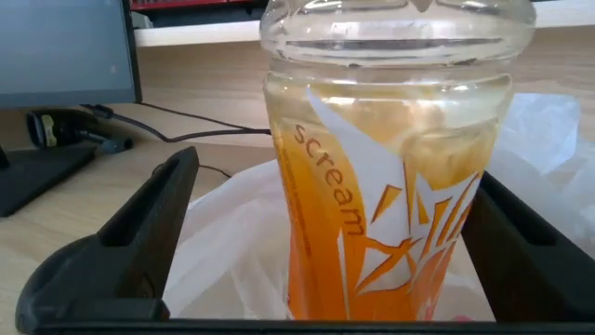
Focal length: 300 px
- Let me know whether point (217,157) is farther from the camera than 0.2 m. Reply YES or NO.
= YES
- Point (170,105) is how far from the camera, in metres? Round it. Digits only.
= 0.43
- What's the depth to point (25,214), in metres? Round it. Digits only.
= 0.31
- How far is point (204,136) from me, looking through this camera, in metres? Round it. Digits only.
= 0.42
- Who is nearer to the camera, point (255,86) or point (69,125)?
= point (255,86)
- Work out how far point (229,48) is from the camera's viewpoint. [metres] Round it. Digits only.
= 0.37
